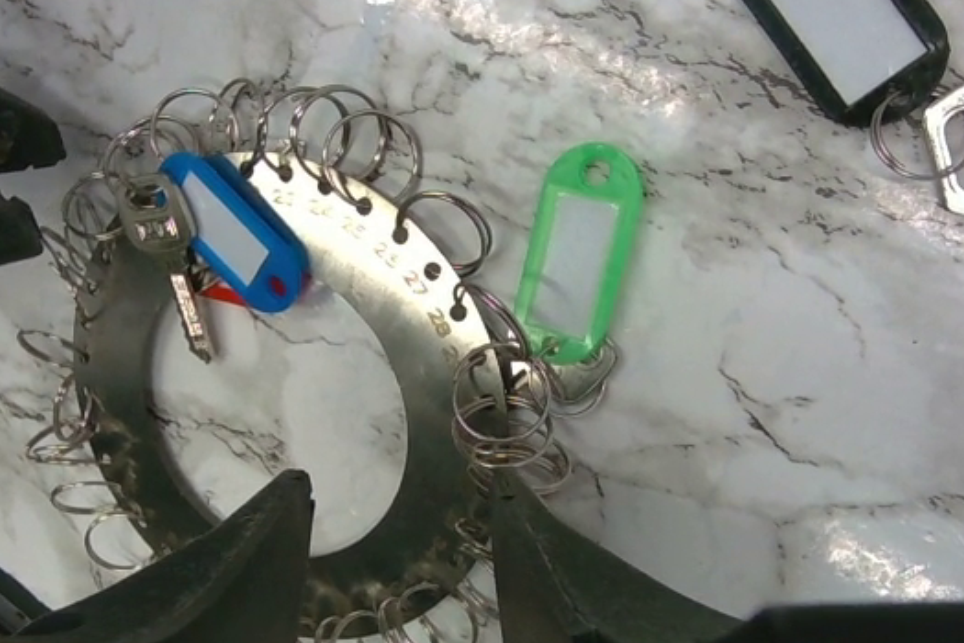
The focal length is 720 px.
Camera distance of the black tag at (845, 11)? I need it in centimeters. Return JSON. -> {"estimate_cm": 13.1}
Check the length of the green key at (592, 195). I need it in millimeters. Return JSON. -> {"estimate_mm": 49}
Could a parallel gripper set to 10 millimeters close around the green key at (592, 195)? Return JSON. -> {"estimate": false}
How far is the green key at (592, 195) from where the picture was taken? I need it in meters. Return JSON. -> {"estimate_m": 0.156}
